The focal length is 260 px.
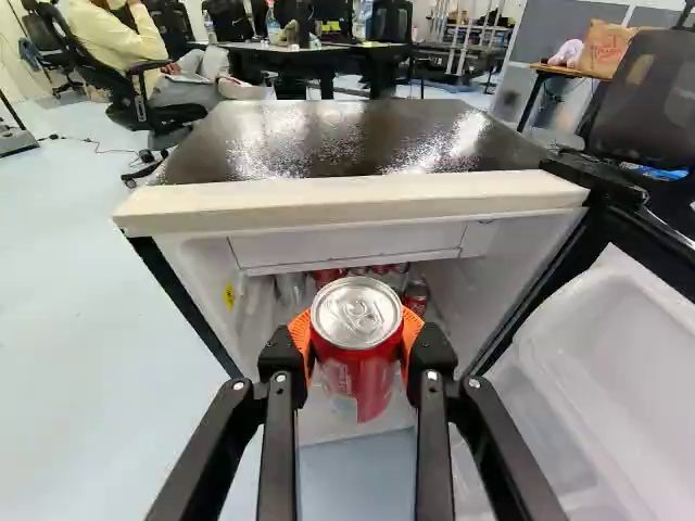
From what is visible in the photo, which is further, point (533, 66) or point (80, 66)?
point (533, 66)

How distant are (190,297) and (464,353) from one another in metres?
0.468

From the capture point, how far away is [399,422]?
2.529 feet

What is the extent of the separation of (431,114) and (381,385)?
444 millimetres

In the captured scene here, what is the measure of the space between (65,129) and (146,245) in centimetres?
454.5

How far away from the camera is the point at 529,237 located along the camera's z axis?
32.7cm

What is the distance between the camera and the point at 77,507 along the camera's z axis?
0.628 m

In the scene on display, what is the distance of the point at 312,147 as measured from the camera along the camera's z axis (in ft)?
1.003

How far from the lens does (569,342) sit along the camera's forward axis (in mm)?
268

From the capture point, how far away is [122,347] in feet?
3.174

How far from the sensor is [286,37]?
5.073ft

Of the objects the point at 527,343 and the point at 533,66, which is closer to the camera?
the point at 527,343

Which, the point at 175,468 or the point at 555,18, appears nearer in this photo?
the point at 175,468

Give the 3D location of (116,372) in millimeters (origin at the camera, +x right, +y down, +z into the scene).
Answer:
(-855, 358, 898)

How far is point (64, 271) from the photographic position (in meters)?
1.248

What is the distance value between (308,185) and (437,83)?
19.326 ft

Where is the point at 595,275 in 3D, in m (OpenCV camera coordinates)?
(0.220, 0.003, 0.238)
